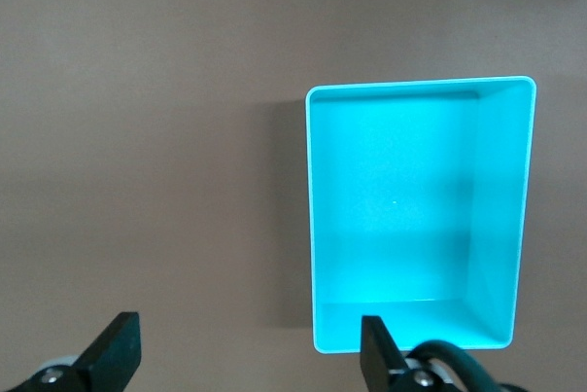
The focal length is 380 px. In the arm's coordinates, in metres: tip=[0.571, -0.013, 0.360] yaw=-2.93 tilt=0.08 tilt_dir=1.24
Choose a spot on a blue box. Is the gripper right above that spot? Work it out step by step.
Blue box: pixel (419, 163)
Where the gripper would land: (279, 179)
Error right in the picture ≈ 0.190 m
Error up in the picture ≈ 0.021 m
Picture right, in the arm's axes = (cos(yaw), sin(yaw)) = (cos(-2.93), sin(-2.93)) = (-0.978, -0.210)
Picture up, in the arm's axes = (-sin(yaw), cos(yaw)) = (0.210, -0.978)
Move = error right · picture right + error up · picture up = 0.190 · (-0.978, -0.210) + 0.021 · (0.210, -0.978) = (-0.181, -0.060) m
Target = tip + move = (0.571, -0.013) + (-0.181, -0.060) = (0.390, -0.073) m
Distance to move = √((-0.181)² + (-0.060)²) = 0.191 m
Lined up (within 0.02 m)? 0.191 ≥ 0.02, so no
